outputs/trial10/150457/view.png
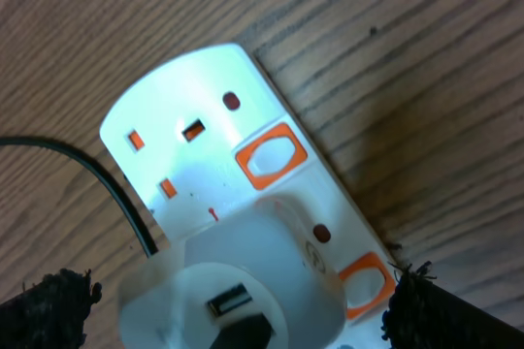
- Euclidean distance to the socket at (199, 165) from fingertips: 4.5 cm.
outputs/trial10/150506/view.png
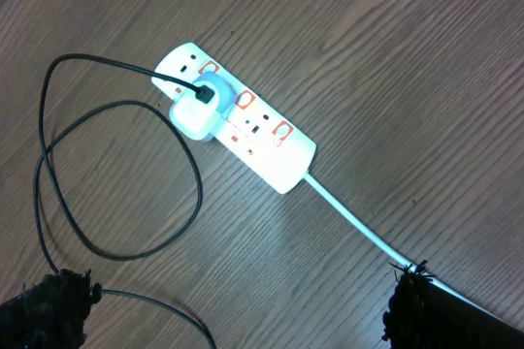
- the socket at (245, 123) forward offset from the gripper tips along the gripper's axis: 26.2 cm.
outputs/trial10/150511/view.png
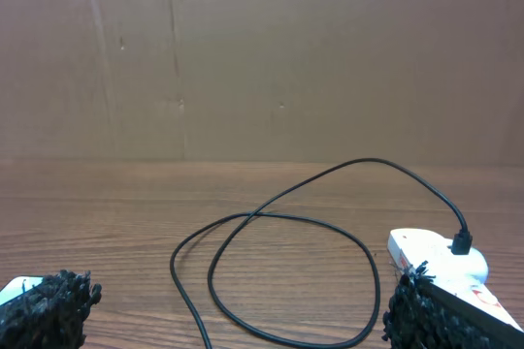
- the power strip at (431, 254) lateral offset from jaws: 17.7 cm to the right.
